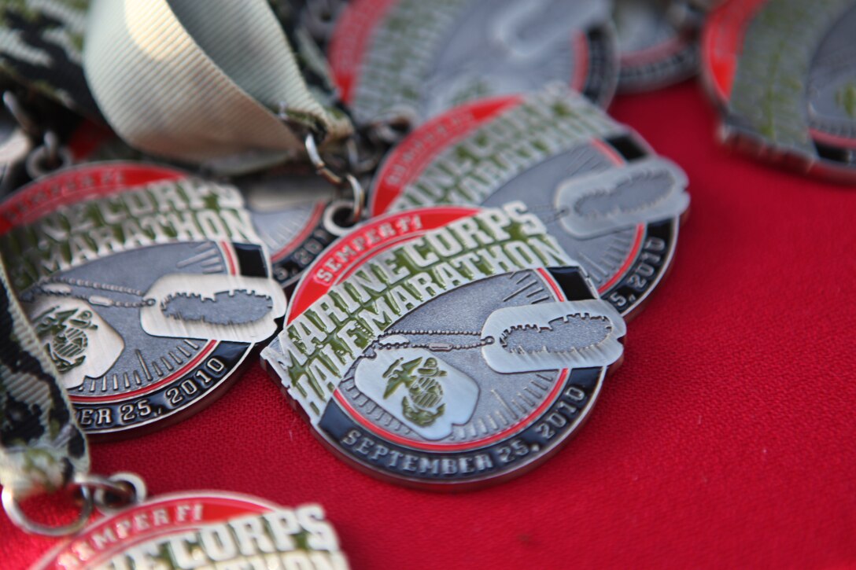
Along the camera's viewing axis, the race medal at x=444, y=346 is 250 mm out.
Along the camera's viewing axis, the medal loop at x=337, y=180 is 275 mm out.
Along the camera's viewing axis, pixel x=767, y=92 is 293 mm out.
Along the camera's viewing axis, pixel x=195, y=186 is 280 mm out.
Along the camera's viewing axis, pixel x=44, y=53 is 285 mm out.
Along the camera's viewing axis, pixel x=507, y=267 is 259 mm out.
